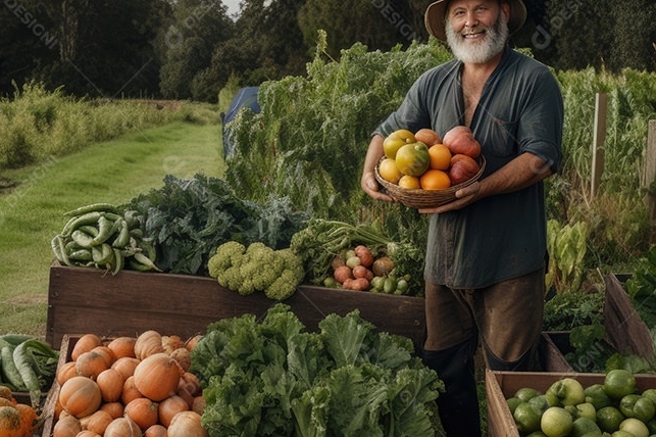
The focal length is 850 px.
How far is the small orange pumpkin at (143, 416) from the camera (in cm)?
385.2
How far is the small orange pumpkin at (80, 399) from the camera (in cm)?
391.8
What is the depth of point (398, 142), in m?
4.203
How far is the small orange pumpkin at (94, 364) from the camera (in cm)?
418.0
